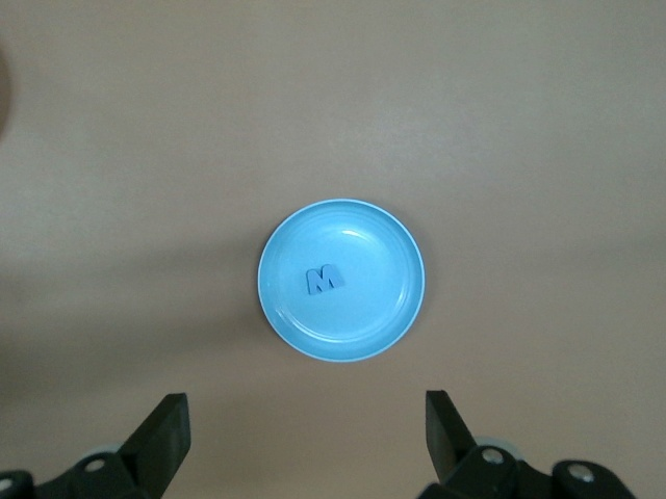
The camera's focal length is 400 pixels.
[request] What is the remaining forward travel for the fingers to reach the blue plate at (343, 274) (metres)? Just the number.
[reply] 0.331
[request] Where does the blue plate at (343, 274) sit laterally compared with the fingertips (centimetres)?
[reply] 2.4 right
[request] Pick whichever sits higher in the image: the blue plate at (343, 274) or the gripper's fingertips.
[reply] the blue plate at (343, 274)
